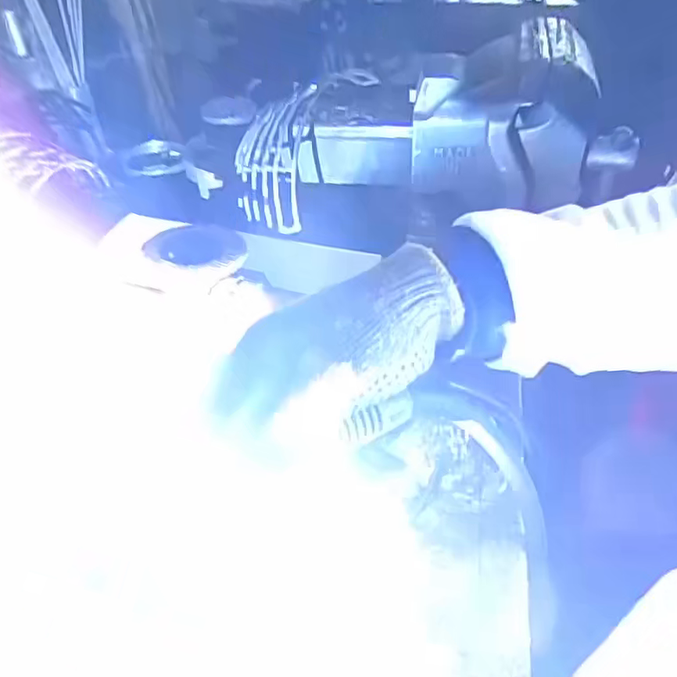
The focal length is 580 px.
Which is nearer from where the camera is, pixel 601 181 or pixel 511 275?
pixel 511 275

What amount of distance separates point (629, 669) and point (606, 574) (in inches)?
2.02

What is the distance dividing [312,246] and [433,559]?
13.09 inches

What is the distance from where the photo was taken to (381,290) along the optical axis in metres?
0.281

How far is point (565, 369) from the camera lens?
0.342 meters

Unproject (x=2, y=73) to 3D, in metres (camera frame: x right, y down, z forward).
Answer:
(-0.431, -0.341, 0.750)

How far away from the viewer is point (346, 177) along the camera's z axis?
654 millimetres

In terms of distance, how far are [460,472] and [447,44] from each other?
1.121 m

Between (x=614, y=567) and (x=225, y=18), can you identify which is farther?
(x=225, y=18)

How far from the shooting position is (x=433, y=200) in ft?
2.089

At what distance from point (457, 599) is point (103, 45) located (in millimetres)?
1419

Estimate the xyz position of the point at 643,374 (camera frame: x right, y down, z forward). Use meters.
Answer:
(0.179, 0.021, 0.343)

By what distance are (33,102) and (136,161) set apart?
14.8 centimetres

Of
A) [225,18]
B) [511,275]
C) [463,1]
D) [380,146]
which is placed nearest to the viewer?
[511,275]

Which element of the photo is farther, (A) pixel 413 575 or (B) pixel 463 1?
(B) pixel 463 1

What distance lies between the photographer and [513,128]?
58.1 cm

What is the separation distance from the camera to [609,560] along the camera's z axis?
0.361 metres

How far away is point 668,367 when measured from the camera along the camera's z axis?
1.122ft

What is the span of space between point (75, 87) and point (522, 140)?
589 millimetres

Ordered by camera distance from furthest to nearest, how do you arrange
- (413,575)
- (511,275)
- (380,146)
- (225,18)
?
(225,18) → (380,146) → (413,575) → (511,275)

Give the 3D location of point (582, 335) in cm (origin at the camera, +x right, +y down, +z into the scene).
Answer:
(14.0, -0.2, 33.5)

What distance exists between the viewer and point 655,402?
13.60 inches

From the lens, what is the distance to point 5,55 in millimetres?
748
